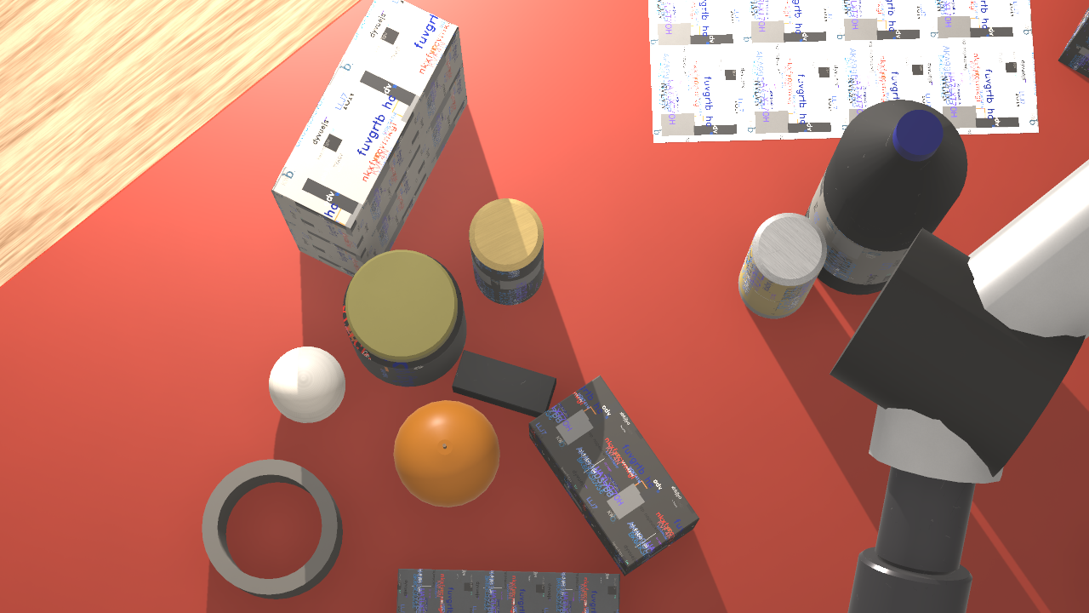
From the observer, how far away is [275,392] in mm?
1776

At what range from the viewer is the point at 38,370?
182.4 centimetres

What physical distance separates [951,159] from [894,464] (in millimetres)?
250

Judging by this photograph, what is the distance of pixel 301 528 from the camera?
70.91 inches

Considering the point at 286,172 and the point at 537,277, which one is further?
the point at 537,277

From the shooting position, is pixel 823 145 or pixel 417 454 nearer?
pixel 417 454

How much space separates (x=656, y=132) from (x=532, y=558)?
0.341m

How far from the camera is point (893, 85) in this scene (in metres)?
1.865

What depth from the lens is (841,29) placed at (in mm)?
1874

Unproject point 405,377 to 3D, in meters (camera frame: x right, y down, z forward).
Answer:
(-0.102, 0.052, 1.773)

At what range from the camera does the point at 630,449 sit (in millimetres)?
1735

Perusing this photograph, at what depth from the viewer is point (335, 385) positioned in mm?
1776

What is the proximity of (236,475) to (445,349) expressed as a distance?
0.180 m

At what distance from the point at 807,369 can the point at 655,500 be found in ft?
0.585

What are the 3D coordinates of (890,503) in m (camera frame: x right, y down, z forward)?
(0.209, 0.119, 1.456)

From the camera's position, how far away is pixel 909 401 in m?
1.419

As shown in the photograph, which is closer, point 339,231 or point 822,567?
point 339,231
